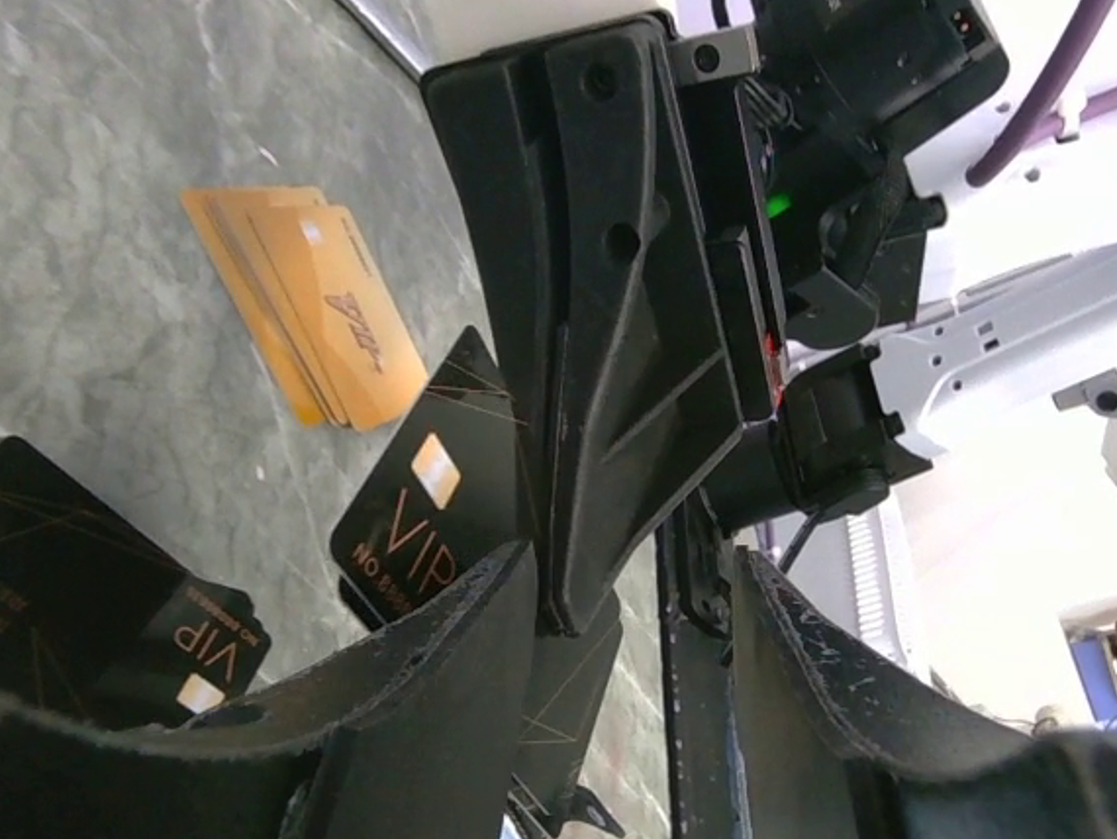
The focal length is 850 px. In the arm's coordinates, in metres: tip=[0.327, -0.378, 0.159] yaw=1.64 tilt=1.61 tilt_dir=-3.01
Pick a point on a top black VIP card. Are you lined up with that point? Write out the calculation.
Top black VIP card: at (428, 518)
Going straight down, the gripper lands at: (152, 747)
Error right in the image ≈ -0.029 m (as if seen from straight overhead; perspective puts the point's pixel right of the landing spot)
Error up in the image ≈ -0.002 m
Image right, in the arm's axes = (cos(yaw), sin(yaw)) = (cos(1.64), sin(1.64)) = (-0.069, 0.998)
Image up, in the arm's axes = (-sin(yaw), cos(yaw)) = (-0.998, -0.069)
Move = error right × image right + error up × image up = -0.029 × (-0.069, 0.998) + (-0.002) × (-0.998, -0.069) = (0.004, -0.029) m
Goal = tip + move = (0.327, -0.378) + (0.004, -0.029) = (0.331, -0.407) m
Length of the move = √(0.004² + (-0.029)²) = 0.029 m
Lined up (within 0.02 m)? 0.029 ≥ 0.02, so no
